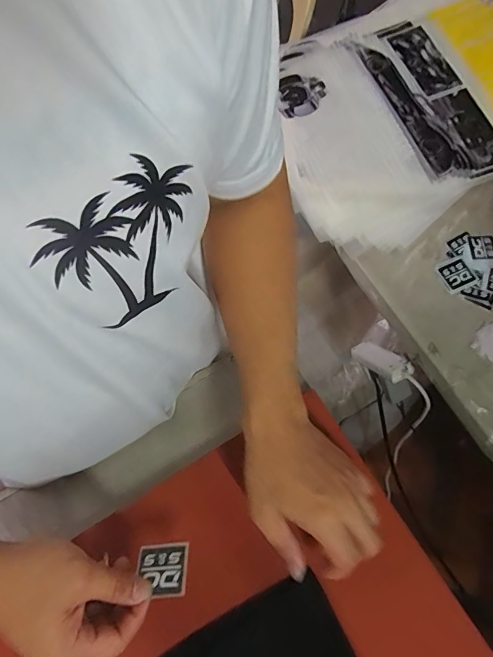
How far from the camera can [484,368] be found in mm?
554

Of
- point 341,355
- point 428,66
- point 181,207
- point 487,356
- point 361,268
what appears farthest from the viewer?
point 341,355

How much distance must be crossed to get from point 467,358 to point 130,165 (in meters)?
0.528

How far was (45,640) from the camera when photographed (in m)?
0.277

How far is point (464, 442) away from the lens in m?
1.292

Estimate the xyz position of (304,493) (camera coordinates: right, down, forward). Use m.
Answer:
(0.044, 0.126, 0.316)

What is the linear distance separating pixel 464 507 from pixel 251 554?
122.1 cm

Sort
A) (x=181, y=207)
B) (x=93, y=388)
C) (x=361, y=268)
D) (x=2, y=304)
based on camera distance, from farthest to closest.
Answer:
1. (x=361, y=268)
2. (x=93, y=388)
3. (x=181, y=207)
4. (x=2, y=304)

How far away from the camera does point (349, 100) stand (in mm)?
700

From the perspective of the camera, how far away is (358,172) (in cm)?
64.8

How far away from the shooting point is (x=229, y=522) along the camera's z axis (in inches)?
15.36

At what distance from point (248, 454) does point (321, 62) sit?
2.299 ft

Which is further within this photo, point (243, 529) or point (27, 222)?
point (243, 529)

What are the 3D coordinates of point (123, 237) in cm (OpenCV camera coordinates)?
(-5.8, -4.3, 19.6)

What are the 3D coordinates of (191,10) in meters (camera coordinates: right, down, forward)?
(-0.023, -0.132, 0.172)

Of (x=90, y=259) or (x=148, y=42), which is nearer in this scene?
(x=148, y=42)

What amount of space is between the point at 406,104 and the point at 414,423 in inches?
21.07

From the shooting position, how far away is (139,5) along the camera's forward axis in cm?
15.9

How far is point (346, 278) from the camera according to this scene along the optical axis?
0.996 meters

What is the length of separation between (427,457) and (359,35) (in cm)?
123.8

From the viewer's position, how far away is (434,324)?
57.9cm

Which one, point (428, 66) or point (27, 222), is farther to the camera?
point (428, 66)

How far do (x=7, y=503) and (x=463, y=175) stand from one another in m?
0.759
